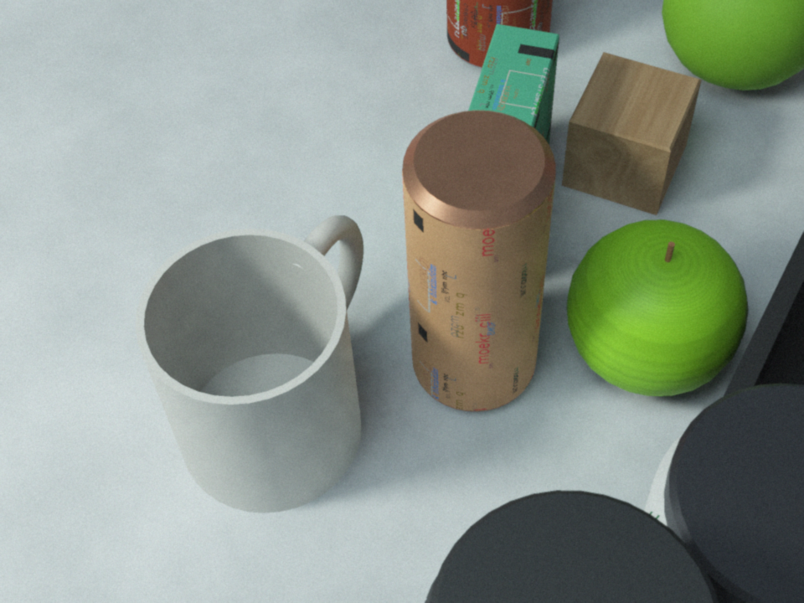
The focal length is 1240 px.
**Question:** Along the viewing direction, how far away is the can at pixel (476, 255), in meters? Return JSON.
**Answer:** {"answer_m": 0.425}

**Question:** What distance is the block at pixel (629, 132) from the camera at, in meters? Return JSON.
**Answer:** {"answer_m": 0.544}

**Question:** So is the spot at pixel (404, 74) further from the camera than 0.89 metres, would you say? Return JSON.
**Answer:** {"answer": false}

